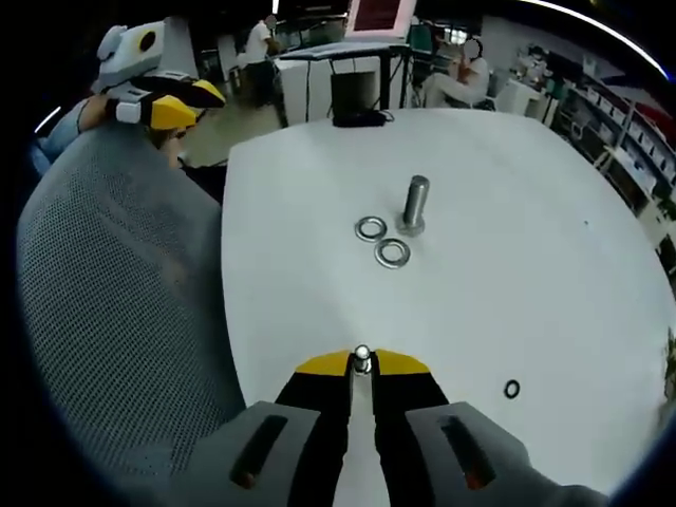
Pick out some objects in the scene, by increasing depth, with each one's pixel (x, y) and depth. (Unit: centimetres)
1. silver metal washer: [405, 250], 23.3 cm
2. large silver bolt: [411, 223], 23.4 cm
3. silver metal washer: [381, 224], 25.5 cm

